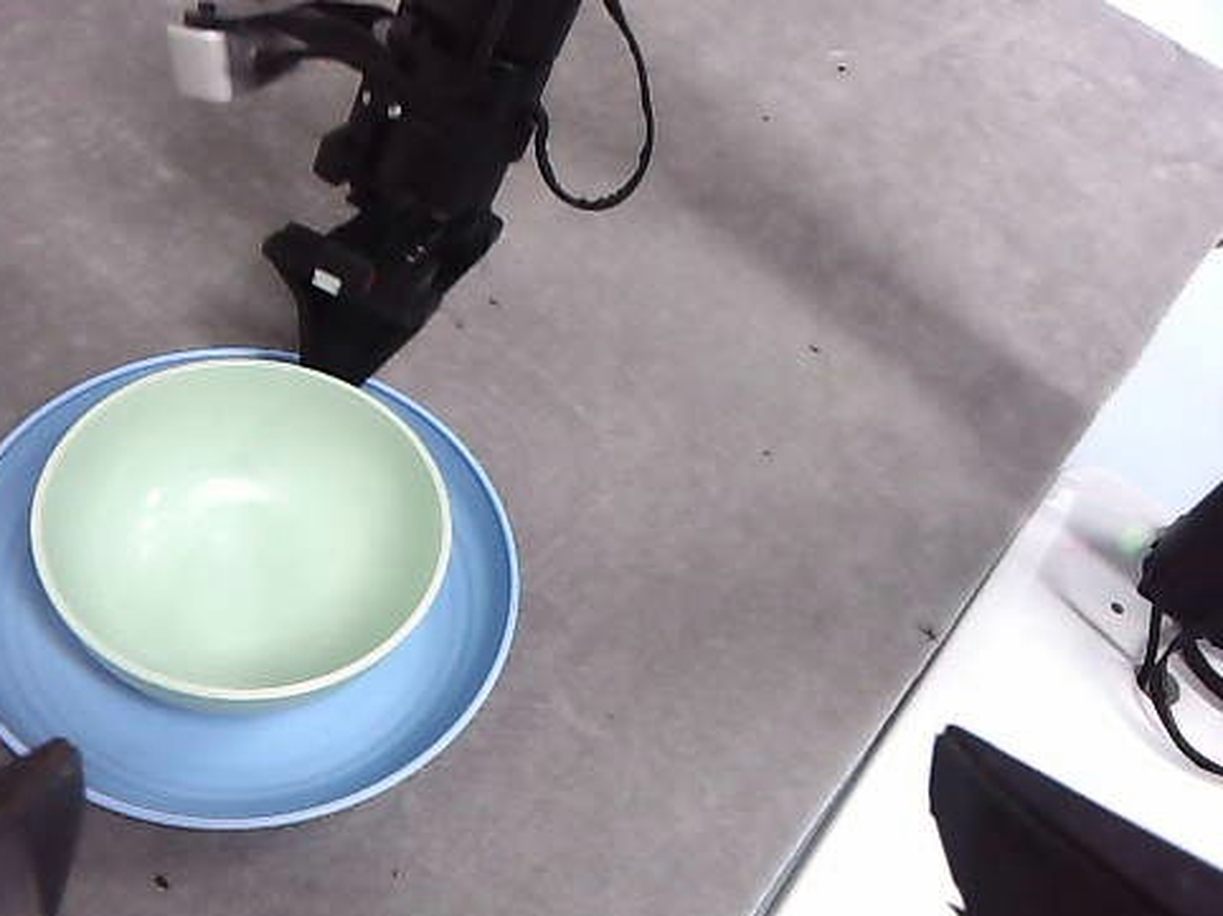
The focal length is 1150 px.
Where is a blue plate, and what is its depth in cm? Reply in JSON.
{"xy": [308, 759], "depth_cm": 39.3}
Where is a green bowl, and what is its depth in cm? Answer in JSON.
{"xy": [242, 523], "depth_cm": 44.6}
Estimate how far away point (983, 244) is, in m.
0.67
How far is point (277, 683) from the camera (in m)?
0.41
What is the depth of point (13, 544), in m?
0.41
